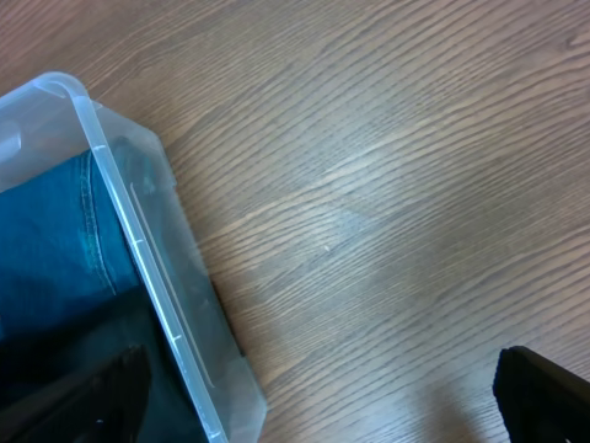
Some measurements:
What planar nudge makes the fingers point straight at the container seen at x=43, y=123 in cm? left 25.6 centimetres, up 0.2 centimetres
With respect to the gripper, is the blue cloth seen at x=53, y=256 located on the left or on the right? left
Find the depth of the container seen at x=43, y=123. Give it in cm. 36.0 centimetres
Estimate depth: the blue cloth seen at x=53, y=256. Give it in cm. 38.3 centimetres
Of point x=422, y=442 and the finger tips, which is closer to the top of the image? the finger tips
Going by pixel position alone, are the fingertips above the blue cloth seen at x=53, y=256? no
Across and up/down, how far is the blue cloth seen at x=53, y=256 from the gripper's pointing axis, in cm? left 26.2 centimetres, down 12.0 centimetres
